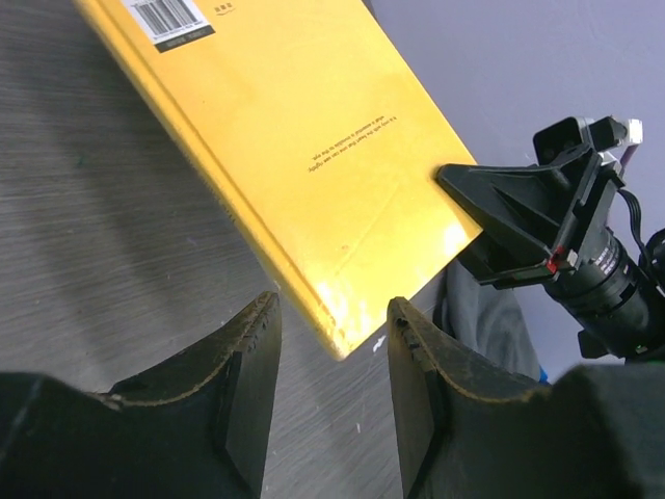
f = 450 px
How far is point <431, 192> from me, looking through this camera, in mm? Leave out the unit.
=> 257
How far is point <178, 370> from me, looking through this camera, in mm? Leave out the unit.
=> 84
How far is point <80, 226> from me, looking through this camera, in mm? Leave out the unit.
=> 271
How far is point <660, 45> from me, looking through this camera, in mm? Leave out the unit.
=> 518
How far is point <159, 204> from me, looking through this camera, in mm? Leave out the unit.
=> 317
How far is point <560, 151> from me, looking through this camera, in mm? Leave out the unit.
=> 339
